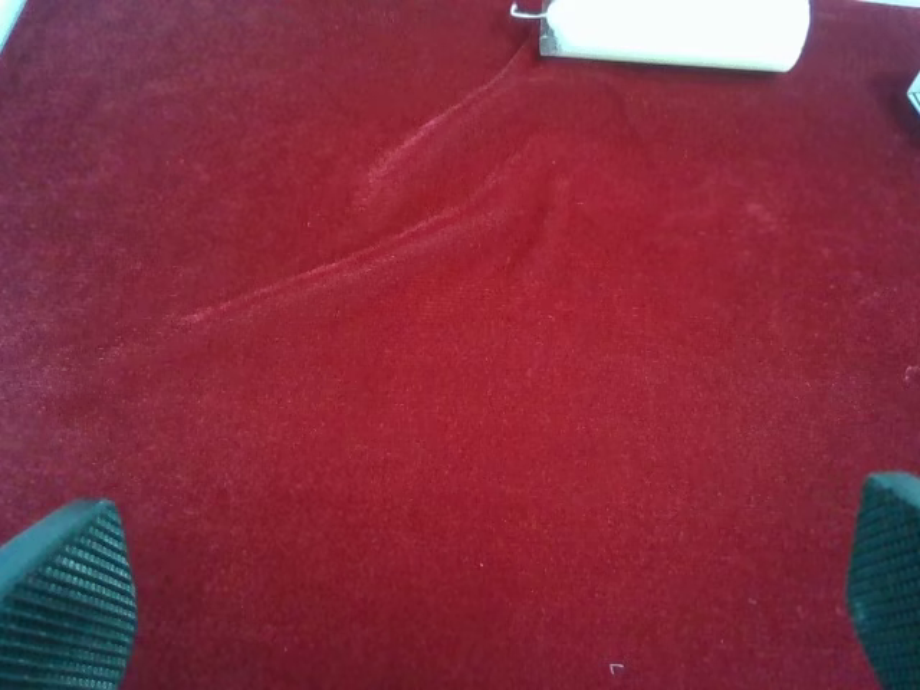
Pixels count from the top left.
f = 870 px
Prompt: How far does the hand have to reach forward to get level with the red cloth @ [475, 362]? Give it in centimeters. Roughly is fine.
Response: Still 28 cm.

